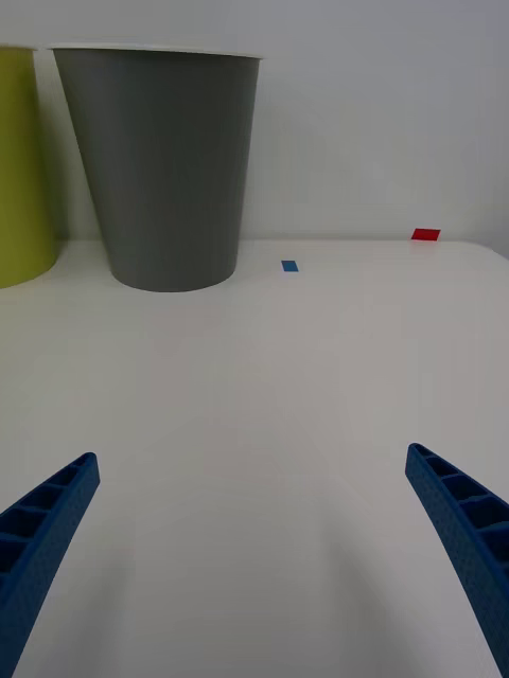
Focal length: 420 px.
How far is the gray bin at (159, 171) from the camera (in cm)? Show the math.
Physical size ≈ 22.8 cm
Edge pixels: (145, 289), (155, 50)
Size in pixels = √((155 − 145)² + (289 − 50)²) = 239 px
Depth = focal length × physical size ÷ size in pixels = 420 × 22.8 ÷ 239 = 40.1 cm
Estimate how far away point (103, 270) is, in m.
0.512
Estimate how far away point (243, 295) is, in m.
0.471
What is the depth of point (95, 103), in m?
0.358
